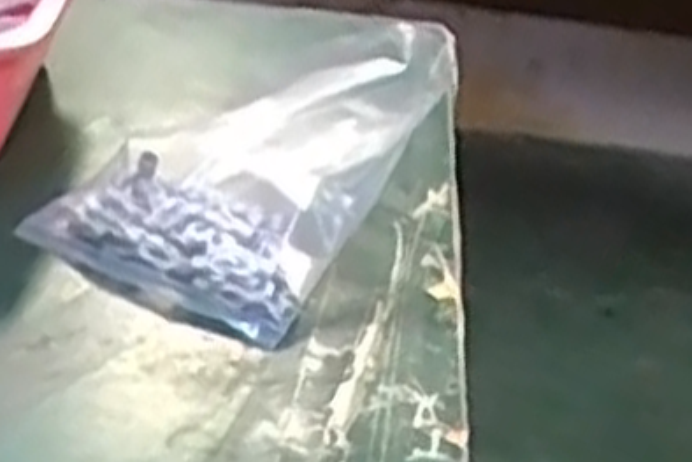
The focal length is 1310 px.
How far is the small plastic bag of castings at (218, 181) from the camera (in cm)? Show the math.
Endpoints: (401, 23), (196, 317)
Real span ≈ 16.8 cm
Span in the image = √((401 − 196)² + (317 − 23)²) = 358 px
Distance = focal length × real span ÷ span in the image = 1310 × 16.8 ÷ 358 = 61.5 cm
